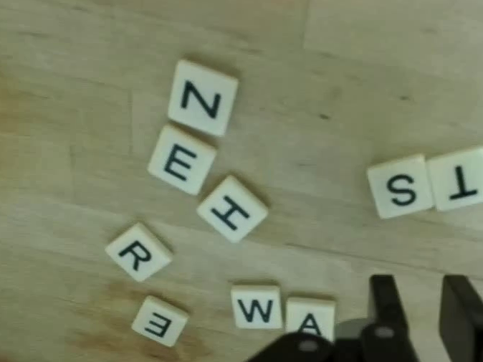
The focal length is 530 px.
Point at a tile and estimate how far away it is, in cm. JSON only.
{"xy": [310, 312], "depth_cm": 20.3}
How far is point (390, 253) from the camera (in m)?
0.190
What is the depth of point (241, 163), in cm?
17.7
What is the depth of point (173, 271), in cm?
20.3
